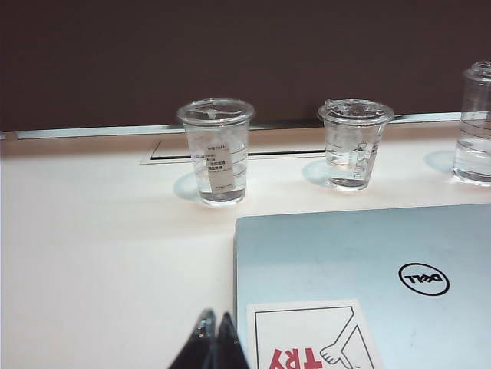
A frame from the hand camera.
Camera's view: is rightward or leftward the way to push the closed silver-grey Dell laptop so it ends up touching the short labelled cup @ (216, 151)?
Leftward.
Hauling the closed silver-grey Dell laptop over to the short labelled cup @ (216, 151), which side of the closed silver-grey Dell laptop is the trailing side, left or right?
Right.
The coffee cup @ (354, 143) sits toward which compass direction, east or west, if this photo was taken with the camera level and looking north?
East.
